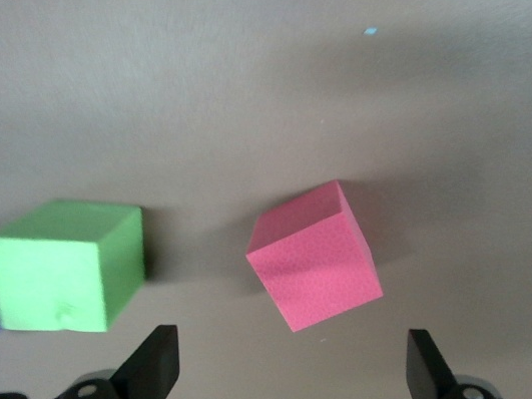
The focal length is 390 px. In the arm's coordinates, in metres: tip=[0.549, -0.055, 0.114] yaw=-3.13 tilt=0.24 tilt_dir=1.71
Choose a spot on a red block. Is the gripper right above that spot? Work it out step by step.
Red block: at (316, 258)
Going straight down, the gripper lands at: (295, 276)
Error right in the image ≈ 0.012 m
Error up in the image ≈ 0.012 m
Image right, in the arm's axes = (cos(yaw), sin(yaw)) = (cos(-3.13), sin(-3.13)) = (-1.000, -0.012)
Image up, in the arm's axes = (-sin(yaw), cos(yaw)) = (0.012, -1.000)
Move = error right × image right + error up × image up = 0.012 × (-1.000, -0.012) + 0.012 × (0.012, -1.000) = (-0.012, -0.012) m
New position = tip + move = (0.549, -0.055) + (-0.012, -0.012) = (0.537, -0.067) m
Length of the move = √((-0.012)² + (-0.012)²) = 0.017 m
Lined up (within 0.02 m)? 0.017 < 0.02, so yes
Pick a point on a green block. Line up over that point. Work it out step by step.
Green block: at (66, 267)
Going straight down, the gripper lands at: (295, 276)
Error right in the image ≈ -0.127 m
Error up in the image ≈ 0.011 m
Image right, in the arm's axes = (cos(yaw), sin(yaw)) = (cos(-3.13), sin(-3.13)) = (-1.000, -0.012)
Image up, in the arm's axes = (-sin(yaw), cos(yaw)) = (0.012, -1.000)
Move = error right × image right + error up × image up = -0.127 × (-1.000, -0.012) + 0.011 × (0.012, -1.000) = (0.127, -0.009) m
New position = tip + move = (0.549, -0.055) + (0.127, -0.009) = (0.676, -0.064) m
Length of the move = √(0.127² + (-0.009)²) = 0.127 m
Lined up to begin with (within 0.02 m)? 0.127 ≥ 0.02, so no
